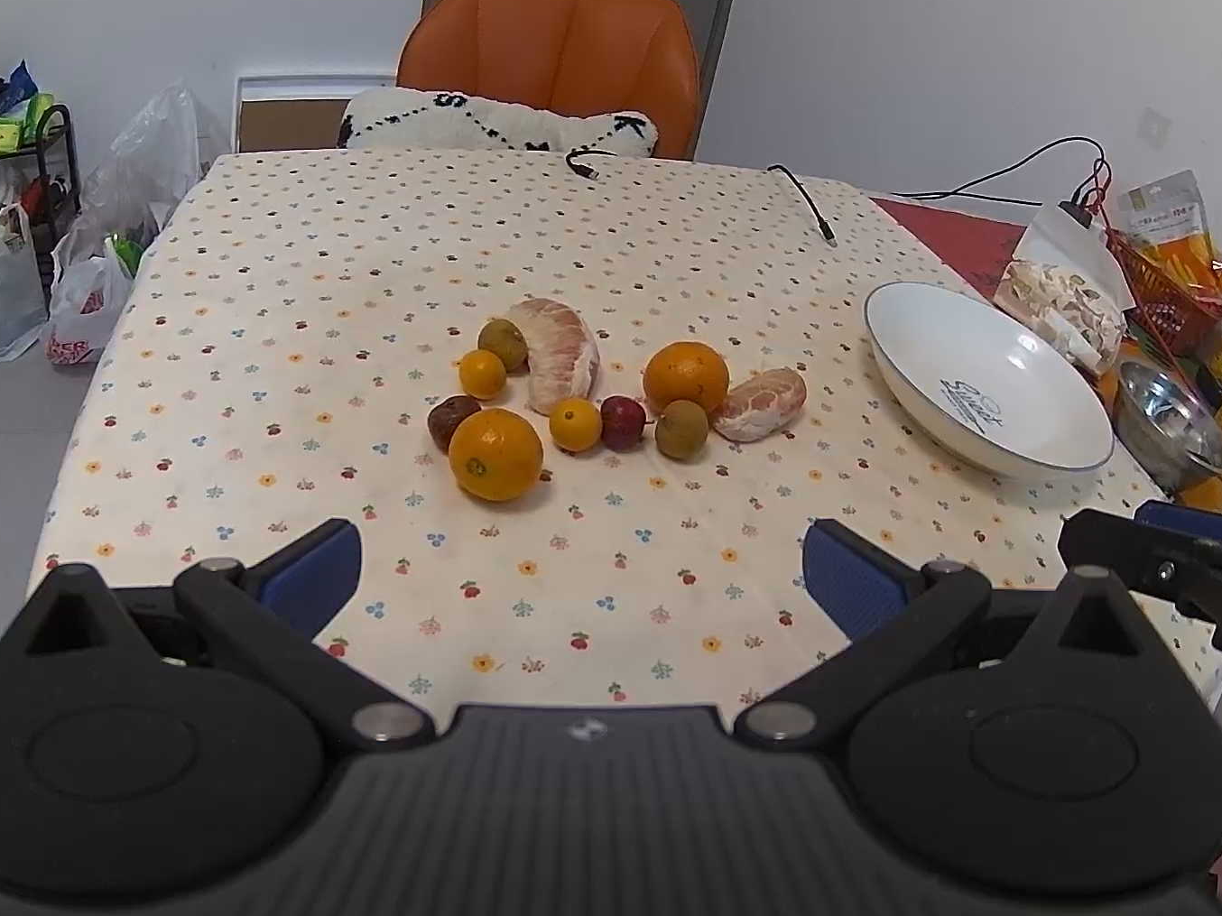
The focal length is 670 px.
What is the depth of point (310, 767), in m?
0.050
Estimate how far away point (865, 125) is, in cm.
135.2
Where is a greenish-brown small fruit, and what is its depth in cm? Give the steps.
Pixel: (680, 432)
Opposite edges: (673, 457), (691, 402)
Size in the image = sqrt((691 - 673)**2 + (457 - 402)**2) = 58 px
Real size ~ 2.9 cm
Depth = focal length * real size / size in the image = 670 * 2.9 / 58 = 33.5 cm
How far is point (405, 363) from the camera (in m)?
0.354
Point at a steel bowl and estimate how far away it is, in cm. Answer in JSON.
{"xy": [1152, 432], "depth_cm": 37.6}
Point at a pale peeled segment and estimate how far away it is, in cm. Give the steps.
Pixel: (560, 343)
Opposite edges: (528, 359), (595, 341)
Size in the image = sqrt((595 - 528)**2 + (359 - 341)**2) = 69 px
Real size ~ 3.7 cm
Depth = focal length * real size / size in the image = 670 * 3.7 / 69 = 35.9 cm
